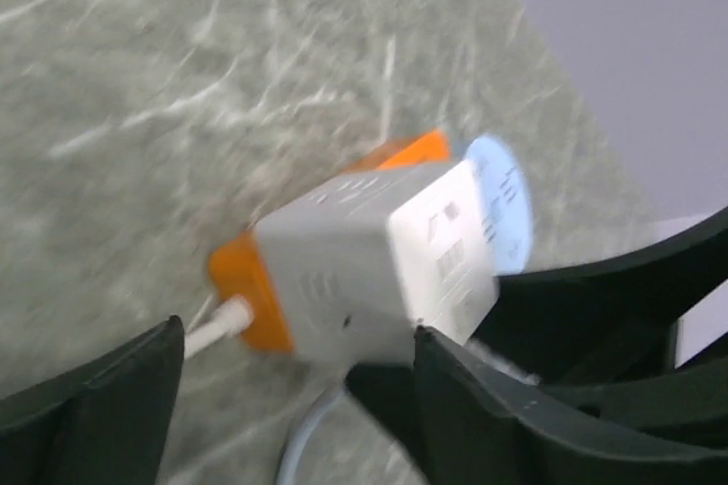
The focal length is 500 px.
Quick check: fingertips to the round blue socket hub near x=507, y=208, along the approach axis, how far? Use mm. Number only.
171

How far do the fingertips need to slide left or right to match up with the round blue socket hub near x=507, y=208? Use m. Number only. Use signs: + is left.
-0.133

